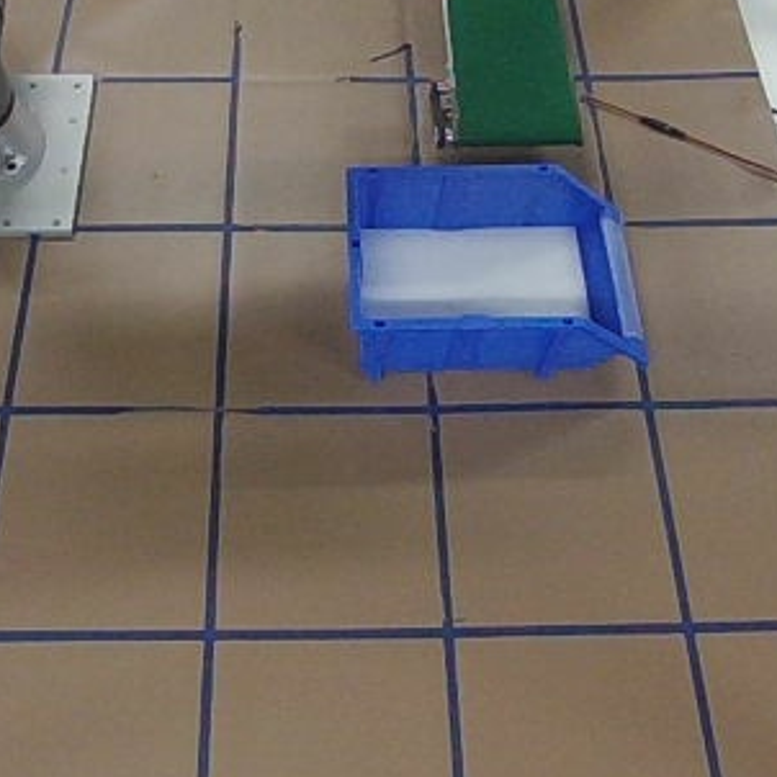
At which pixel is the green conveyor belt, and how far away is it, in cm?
(510, 73), 121.1 cm
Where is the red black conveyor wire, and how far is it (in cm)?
(654, 124), 125.6 cm
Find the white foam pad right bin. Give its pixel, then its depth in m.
(402, 271), 1.113 m
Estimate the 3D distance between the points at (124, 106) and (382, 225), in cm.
40.2
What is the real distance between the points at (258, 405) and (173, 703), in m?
0.314
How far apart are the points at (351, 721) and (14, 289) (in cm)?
61.7
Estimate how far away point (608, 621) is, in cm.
94.6
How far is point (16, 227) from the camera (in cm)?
117.7
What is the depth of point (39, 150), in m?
1.208
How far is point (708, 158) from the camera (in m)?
1.224
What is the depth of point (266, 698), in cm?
91.9
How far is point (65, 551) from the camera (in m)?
0.987
